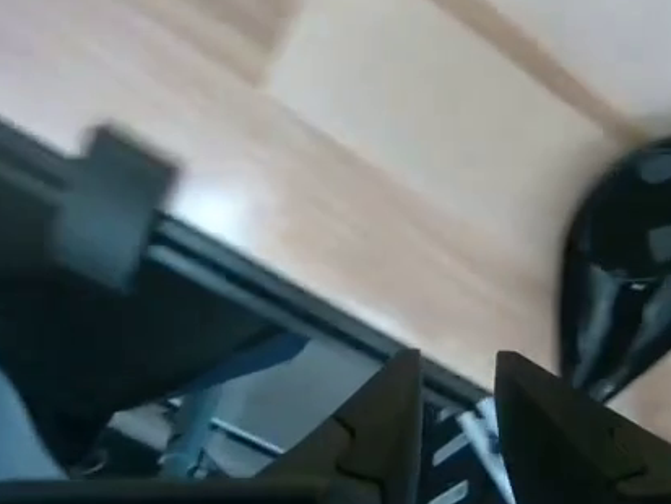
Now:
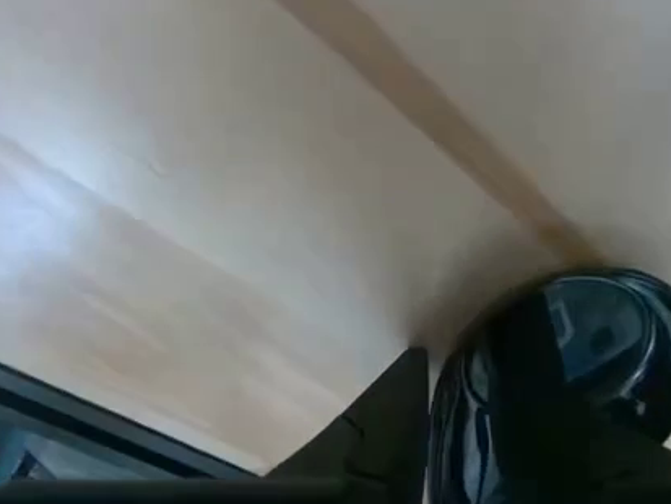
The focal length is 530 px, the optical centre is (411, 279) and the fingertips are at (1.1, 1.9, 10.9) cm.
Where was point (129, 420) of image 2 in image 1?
[345, 314]
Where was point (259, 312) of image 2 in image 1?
[433, 223]
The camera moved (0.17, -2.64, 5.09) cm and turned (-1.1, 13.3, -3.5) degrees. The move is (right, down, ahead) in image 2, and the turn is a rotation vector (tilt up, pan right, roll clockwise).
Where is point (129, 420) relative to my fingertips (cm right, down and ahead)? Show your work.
Match in image 1: (345, 314)
Lens distortion: small
With the camera's turn undone = (345, 314) rotated by (1.1, -13.3, 3.5) degrees = (212, 297)
Parallax in y = 297 - 420 = -123 px
Pixels from centre = 297 - 279 = 18 px
Depth = (focal length * move down - pixels from centre * move ahead) / parallax = (530 * (-2.64) - 18 * 5.09) / (-123) = (-1399.2 - 91.62) / (-123) = -1490.82 / (-123) = 12.1 cm
Right of the camera = (x - centre x) * depth / focal length = (129 - 411) * 12.1 / 530 = -6.4 cm
Down from the camera = (y - centre y) * depth / focal length = (420 - 279) * 12.1 / 530 = 3.2 cm
Offset = (right, down, depth) - fingertips = (-6.4, 3.2, 12.1) - (1.1, 1.9, 10.9) = (-7.5, 1.3, 1.2) cm
Would the fingertips close on that exact spot? no
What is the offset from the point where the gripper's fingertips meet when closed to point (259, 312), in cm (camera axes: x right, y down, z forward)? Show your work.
Match in image 1: (433, 223)
Lens distortion: small
With the camera's turn undone = (433, 223) rotated by (1.1, -13.3, 3.5) degrees = (313, 209)
Parallax in y = 209 - 312 = -103 px
Pixels from centre = 209 - 279 = -70 px
Depth = (focal length * move down - pixels from centre * move ahead) / parallax = (530 * (-2.64) - (-70) * 5.09) / (-103) = (-1399.2 - (-356.3)) / (-103) = -1042.9 / (-103) = 10.1 cm
Right of the camera = (x - centre x) * depth / focal length = (259 - 411) * 10.1 / 530 = -2.9 cm
Down from the camera = (y - centre y) * depth / focal length = (312 - 279) * 10.1 / 530 = 0.6 cm
Offset = (right, down, depth) - fingertips = (-2.9, 0.6, 10.1) - (1.1, 1.9, 10.9) = (-4.0, -1.3, -0.8) cm
Would the fingertips close on that exact spot? maybe
